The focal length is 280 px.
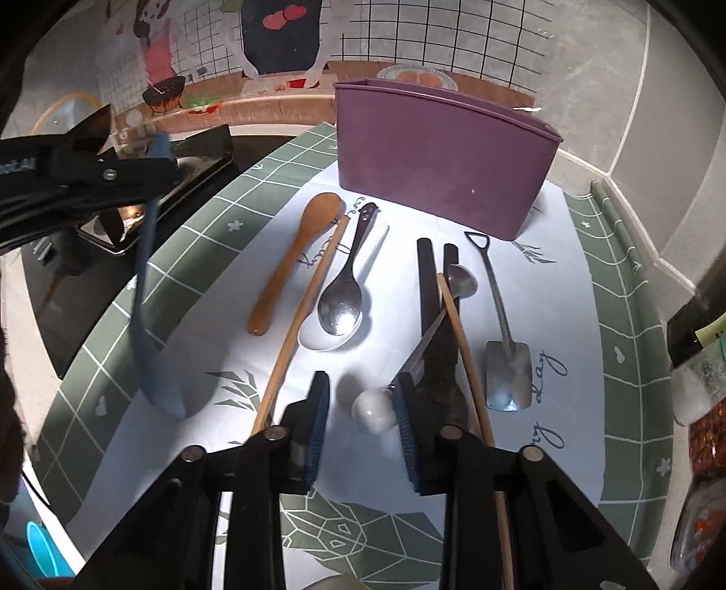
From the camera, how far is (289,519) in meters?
0.102

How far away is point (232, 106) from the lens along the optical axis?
39.7 centimetres

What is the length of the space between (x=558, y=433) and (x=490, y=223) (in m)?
0.174

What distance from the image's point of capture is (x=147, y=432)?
11.9cm

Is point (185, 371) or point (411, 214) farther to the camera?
point (411, 214)

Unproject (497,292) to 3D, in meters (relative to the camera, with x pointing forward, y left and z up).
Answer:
(0.185, -0.098, 0.012)

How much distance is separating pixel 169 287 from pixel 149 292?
0.066 feet

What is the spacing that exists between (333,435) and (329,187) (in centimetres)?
22.6

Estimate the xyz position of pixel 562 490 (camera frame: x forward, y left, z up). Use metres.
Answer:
(0.047, -0.053, -0.048)

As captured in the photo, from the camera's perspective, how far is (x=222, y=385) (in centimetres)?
14.1

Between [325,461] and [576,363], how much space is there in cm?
17.5

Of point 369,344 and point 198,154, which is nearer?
point 369,344

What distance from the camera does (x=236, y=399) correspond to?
5.42 inches

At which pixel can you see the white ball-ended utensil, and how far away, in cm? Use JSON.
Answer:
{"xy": [374, 408], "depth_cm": 13.2}

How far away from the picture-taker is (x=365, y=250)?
0.207m

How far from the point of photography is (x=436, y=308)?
0.175 metres

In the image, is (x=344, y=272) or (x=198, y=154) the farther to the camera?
(x=198, y=154)

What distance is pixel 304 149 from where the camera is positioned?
1.034 feet
